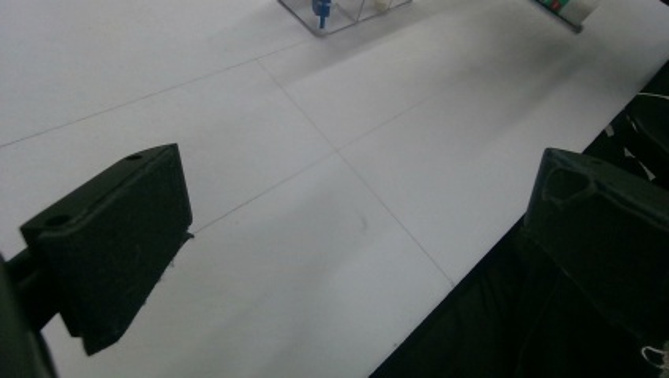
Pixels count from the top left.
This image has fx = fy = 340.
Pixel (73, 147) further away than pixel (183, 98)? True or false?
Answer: false
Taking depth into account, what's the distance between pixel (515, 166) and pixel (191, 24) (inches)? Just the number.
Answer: 10.2
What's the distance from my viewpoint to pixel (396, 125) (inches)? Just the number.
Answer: 9.6
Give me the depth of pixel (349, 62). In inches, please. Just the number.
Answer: 10.4
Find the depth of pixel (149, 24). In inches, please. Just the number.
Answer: 9.2
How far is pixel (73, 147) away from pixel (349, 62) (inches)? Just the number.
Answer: 7.4
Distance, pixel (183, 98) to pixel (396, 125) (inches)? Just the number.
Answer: 5.6
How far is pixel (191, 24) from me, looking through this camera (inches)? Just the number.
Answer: 9.6
